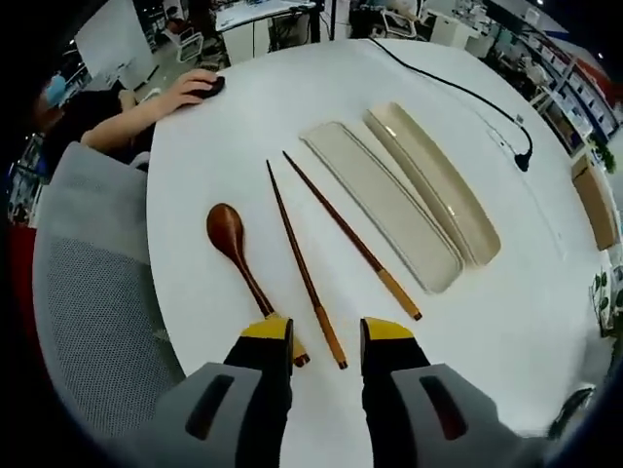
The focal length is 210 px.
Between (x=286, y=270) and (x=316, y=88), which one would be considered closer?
(x=286, y=270)

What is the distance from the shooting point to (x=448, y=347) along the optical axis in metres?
0.151

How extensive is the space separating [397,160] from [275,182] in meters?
0.143

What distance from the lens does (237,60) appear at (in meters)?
1.400

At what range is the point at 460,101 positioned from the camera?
11.34 inches

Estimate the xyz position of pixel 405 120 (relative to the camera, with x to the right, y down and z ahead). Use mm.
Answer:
(112, -142, 228)

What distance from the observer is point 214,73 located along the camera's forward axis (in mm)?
283

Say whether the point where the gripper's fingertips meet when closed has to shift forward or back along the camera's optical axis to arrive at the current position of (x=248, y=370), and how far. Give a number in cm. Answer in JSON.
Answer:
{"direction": "back", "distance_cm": 6.9}

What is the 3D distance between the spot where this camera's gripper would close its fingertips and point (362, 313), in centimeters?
5.4

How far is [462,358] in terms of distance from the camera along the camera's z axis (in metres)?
0.144

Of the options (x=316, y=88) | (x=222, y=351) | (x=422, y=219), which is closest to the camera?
(x=222, y=351)

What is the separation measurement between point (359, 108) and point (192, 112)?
304 mm

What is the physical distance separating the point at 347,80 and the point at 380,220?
27.4 centimetres

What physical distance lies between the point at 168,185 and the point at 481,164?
456 mm

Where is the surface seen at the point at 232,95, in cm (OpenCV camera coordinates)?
(-16.2, -24.5, 29.6)

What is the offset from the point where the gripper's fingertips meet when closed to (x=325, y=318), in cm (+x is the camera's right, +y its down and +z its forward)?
(-0.7, 2.3, 3.9)

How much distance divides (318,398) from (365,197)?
0.205 m

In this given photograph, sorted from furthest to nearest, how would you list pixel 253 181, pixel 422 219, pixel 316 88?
pixel 316 88, pixel 253 181, pixel 422 219

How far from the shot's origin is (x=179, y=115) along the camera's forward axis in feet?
0.956

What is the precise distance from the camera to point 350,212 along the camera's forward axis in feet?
0.670

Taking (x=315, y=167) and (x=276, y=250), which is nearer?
(x=276, y=250)

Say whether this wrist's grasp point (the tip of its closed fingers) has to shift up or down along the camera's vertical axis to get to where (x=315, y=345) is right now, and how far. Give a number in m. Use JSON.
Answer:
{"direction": "down", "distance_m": 0.048}

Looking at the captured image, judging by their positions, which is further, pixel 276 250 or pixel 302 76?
pixel 302 76

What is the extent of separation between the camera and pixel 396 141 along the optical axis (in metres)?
0.220

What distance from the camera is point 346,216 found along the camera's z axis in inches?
7.98

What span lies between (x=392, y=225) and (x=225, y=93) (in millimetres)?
376

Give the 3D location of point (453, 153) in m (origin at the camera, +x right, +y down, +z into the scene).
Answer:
(0.187, -0.105, 0.233)
